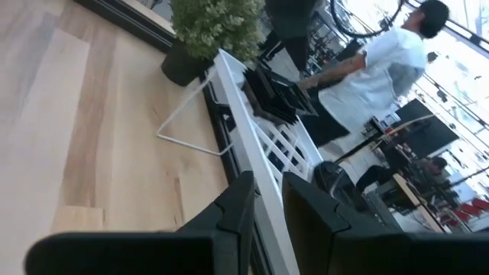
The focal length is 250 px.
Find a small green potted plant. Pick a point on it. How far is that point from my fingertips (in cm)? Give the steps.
Where the fingertips would meet: at (266, 180), depth ≈ 10.9 cm
Small green potted plant: at (215, 23), depth ≈ 37.1 cm
Ahead = object depth - fingertip depth = 37.1 - 10.9 = 26.2 cm
Right of the fingertips ≈ -5.1 cm
Down from the fingertips ≈ -19.1 cm
Distance = sqrt(ahead^2 + right^2 + down^2) = sqrt(26.2^2 + (-5.1)^2 + (-19.1)^2) = 32.8 cm
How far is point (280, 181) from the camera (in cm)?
20.2
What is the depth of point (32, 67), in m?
0.27
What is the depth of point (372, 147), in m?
3.09
